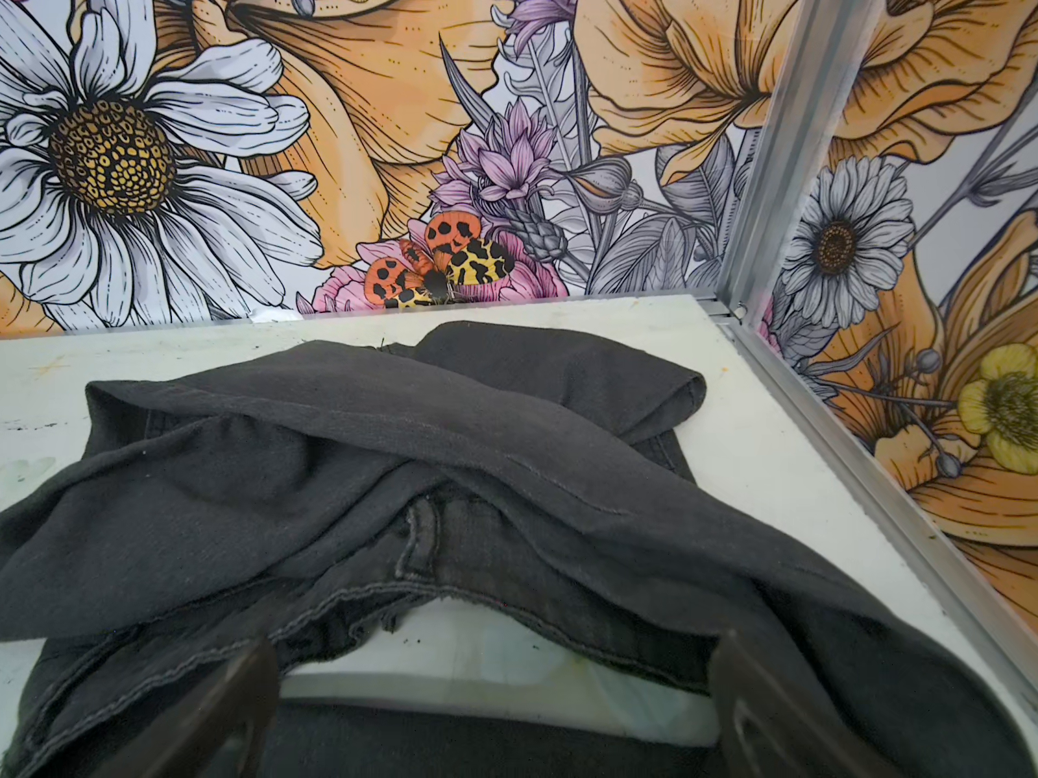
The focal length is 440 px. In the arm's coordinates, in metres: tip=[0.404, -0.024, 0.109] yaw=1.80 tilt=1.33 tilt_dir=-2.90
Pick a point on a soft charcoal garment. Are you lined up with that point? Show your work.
Soft charcoal garment: pixel (253, 471)
Spot straight below the gripper: (500, 766)
Offset right in the picture ≈ -0.115 m
Offset up in the picture ≈ 0.104 m
Picture right, in the arm's axes = (cos(yaw), sin(yaw)) = (cos(1.80), sin(1.80)) = (-0.227, 0.974)
Picture up, in the arm's axes = (-sin(yaw), cos(yaw)) = (-0.974, -0.227)
Move = offset right × picture right + offset up × picture up = -0.115 × (-0.227, 0.974) + 0.104 × (-0.974, -0.227) = (-0.075, -0.136) m
Target = tip + move = (0.404, -0.024) + (-0.075, -0.136) = (0.329, -0.160) m
Distance to move = √((-0.075)² + (-0.136)²) = 0.155 m
Lined up (within 0.02 m)? 0.155 ≥ 0.02, so no
